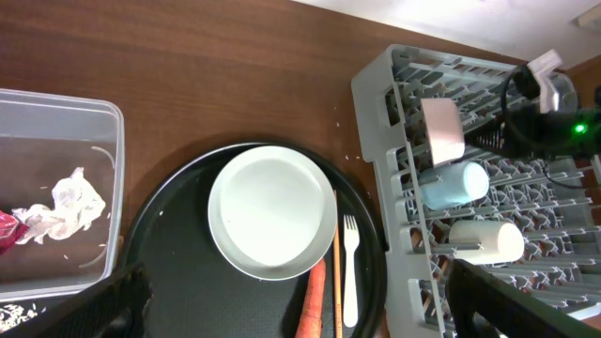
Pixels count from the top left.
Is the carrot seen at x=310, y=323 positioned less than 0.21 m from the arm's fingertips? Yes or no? no
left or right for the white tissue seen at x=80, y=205 left
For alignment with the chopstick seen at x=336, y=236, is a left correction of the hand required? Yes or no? no
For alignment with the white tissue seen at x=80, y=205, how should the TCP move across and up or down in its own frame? left: 255 mm; down: 118 mm
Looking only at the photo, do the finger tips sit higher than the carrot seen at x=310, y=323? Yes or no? yes
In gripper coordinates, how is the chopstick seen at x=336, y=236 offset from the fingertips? right: 54 mm; down: 222 mm; forward: 301 mm
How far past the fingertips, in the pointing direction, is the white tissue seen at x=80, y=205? 224 mm
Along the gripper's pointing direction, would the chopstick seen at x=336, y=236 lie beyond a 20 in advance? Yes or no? no
